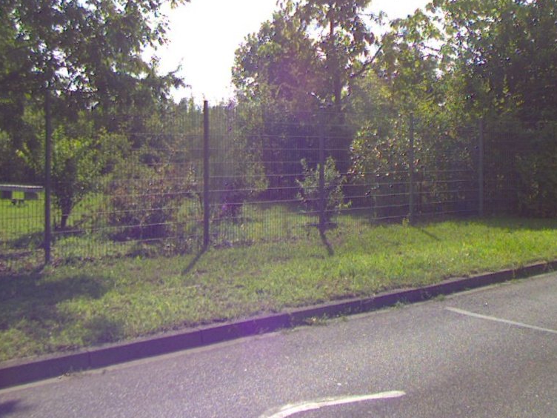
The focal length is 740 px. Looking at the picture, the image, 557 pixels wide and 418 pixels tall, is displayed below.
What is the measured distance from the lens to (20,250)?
9.95 meters

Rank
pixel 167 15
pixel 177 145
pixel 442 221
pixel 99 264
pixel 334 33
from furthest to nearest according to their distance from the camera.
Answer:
pixel 334 33
pixel 442 221
pixel 177 145
pixel 167 15
pixel 99 264

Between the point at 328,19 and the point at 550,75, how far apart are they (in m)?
12.3

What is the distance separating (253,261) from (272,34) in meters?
26.7

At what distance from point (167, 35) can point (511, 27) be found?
40.0 ft

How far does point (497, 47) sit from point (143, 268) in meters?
13.1

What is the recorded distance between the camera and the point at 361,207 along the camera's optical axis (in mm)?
18277

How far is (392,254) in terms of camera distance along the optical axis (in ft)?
30.7

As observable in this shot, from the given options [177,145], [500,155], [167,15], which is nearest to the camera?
[167,15]

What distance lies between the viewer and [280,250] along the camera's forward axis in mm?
10266

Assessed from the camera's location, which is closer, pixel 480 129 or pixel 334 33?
pixel 480 129

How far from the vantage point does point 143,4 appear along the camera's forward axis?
31.7 ft

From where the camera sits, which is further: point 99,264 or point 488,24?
point 488,24

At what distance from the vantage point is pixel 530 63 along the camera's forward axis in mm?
19887

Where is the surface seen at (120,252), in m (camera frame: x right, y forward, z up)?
(-2.09, 9.64, -0.55)

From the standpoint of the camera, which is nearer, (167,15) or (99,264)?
(99,264)

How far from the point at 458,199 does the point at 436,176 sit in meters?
0.84

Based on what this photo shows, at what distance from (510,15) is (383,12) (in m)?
10.2

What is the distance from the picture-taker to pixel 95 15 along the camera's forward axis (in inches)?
377

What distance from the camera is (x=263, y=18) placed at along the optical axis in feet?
115

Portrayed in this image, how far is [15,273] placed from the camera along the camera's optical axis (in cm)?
814

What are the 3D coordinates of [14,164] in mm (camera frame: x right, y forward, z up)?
(-3167, 8578, 510)

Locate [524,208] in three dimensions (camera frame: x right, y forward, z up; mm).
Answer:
(5265, 16334, 34)
